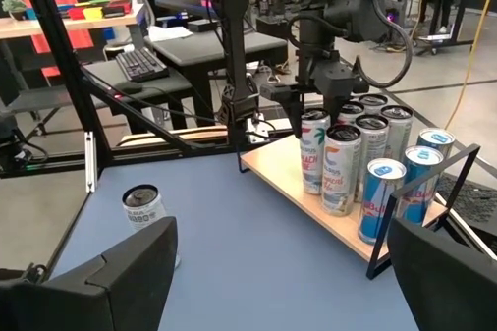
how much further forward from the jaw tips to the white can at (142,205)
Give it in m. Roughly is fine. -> About 0.32 m.
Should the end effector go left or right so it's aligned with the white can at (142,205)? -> Pretty sure it's left.
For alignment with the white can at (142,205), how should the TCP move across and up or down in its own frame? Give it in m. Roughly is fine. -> It's 0.18 m left and 0.14 m down in the gripper's frame.
